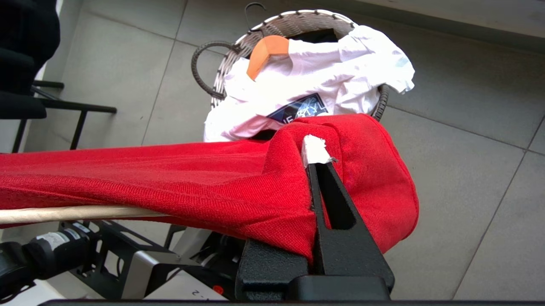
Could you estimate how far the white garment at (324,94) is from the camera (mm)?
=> approx. 563 mm
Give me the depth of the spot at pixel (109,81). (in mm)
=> approx. 1258 mm
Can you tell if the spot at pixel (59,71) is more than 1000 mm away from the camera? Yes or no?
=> yes
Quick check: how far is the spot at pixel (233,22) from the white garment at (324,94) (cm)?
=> approx. 64.3 cm
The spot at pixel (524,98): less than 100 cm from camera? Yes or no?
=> yes
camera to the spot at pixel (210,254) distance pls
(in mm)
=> approx. 683 mm
